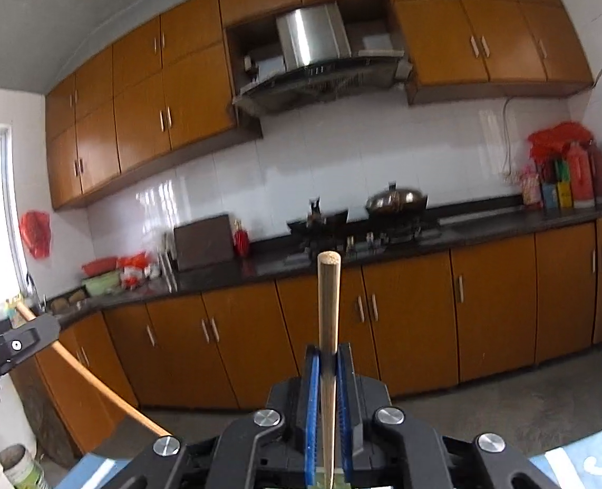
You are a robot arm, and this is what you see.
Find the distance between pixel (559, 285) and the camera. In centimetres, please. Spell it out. one hundred fifteen centimetres
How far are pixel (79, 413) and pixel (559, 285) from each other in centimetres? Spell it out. two hundred fifty-four centimetres
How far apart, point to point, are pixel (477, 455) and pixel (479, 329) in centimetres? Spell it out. one hundred forty-seven centimetres
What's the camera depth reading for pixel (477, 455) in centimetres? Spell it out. six centimetres
